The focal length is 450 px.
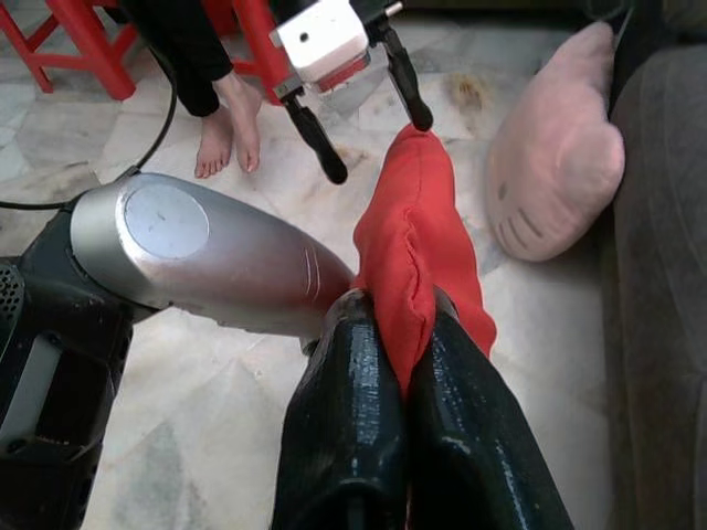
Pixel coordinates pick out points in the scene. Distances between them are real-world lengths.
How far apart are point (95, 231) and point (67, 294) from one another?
1.81 inches

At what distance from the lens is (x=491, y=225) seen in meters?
0.99

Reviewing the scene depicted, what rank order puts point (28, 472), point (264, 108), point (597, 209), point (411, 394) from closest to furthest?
point (411, 394)
point (28, 472)
point (597, 209)
point (264, 108)

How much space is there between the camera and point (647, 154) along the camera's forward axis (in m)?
0.68

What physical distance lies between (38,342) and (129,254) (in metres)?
0.07

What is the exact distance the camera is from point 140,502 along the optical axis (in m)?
0.85

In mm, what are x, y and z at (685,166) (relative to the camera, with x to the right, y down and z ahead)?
(456, -124, 611)

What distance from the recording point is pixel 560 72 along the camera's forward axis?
86.4cm

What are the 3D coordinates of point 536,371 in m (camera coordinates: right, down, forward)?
(0.353, 0.219, 0.856)

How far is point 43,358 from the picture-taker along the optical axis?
0.727 feet

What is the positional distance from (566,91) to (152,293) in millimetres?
838

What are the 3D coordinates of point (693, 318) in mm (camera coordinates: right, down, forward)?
(402, 72, 525)

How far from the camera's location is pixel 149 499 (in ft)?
2.78

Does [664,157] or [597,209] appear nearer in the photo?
[664,157]

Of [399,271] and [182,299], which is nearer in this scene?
[399,271]

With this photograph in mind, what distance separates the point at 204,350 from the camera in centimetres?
97.1

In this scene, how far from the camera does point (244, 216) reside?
33.9cm

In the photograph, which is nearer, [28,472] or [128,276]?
[28,472]

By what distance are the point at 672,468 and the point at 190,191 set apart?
597 millimetres

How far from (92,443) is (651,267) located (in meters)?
0.69

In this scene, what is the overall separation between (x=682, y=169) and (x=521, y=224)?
31.3cm

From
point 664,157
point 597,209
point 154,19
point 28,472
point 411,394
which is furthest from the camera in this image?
point 154,19

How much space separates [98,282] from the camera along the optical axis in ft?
0.91
